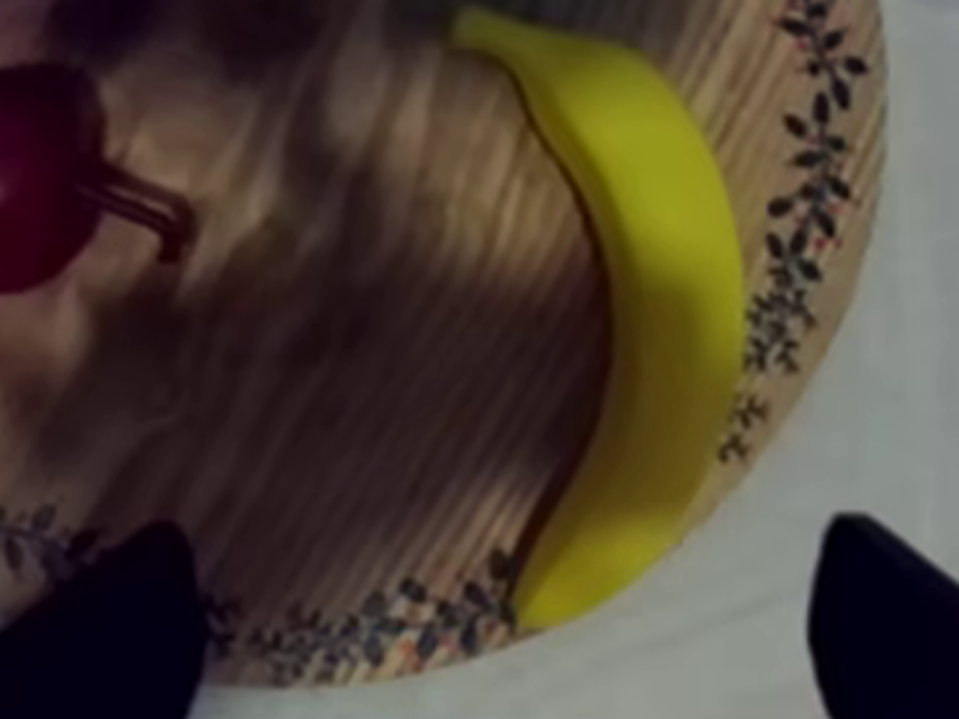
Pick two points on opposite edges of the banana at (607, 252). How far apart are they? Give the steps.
Physical span ≈ 12.4 cm
Edge pixels: (584, 40), (643, 573)
Span in the image = sqrt((643 - 584)^2 + (573 - 40)^2) = 536 px
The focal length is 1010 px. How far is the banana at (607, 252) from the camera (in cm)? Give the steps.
Depth = focal length * physical span / span in the image = 1010 * 12.4 / 536 = 23.4 cm
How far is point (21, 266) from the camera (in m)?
0.178
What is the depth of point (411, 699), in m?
0.257
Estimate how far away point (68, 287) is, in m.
0.212
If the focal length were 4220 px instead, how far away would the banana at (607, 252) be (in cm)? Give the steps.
Depth = focal length * physical span / span in the image = 4220 * 12.4 / 536 = 97.6 cm
